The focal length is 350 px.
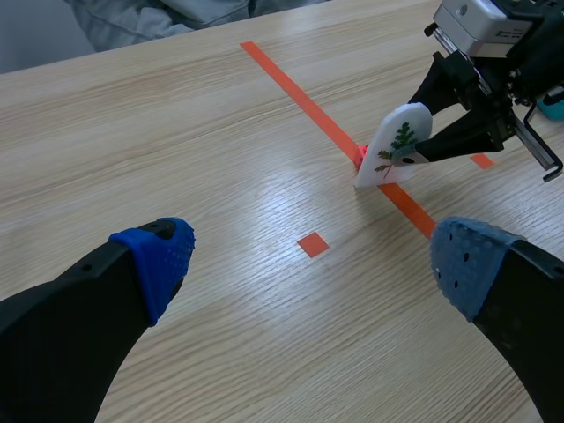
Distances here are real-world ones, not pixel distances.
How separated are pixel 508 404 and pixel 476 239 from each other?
196 mm

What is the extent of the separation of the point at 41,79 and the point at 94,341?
1.413 feet

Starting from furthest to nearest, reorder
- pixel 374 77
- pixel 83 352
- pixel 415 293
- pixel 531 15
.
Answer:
pixel 374 77 > pixel 415 293 > pixel 531 15 > pixel 83 352

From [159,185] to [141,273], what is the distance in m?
0.233

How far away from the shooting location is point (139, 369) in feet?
0.730

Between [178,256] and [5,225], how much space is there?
259mm

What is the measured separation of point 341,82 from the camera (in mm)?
412

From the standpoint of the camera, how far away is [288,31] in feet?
1.555

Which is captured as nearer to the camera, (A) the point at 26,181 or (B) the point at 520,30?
(B) the point at 520,30

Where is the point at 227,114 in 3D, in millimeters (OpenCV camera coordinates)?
(-61, -111, 369)

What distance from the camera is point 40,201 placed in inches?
11.54

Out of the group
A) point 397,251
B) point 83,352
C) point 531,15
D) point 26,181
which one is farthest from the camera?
point 26,181

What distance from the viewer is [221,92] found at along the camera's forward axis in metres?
0.389

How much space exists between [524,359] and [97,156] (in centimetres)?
35.1

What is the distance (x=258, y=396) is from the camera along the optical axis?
217 mm

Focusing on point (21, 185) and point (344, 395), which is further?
point (21, 185)

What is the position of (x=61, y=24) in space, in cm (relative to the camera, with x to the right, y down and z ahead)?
(-57.2, -49.7, 87.8)

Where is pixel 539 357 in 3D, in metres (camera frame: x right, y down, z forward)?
(0.058, 0.032, 0.078)

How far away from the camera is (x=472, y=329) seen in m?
0.248

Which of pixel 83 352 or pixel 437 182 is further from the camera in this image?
pixel 437 182

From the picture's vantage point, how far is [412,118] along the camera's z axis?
10.29 inches

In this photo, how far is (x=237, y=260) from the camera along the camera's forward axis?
10.68 inches

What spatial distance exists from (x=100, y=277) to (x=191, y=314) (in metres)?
0.177
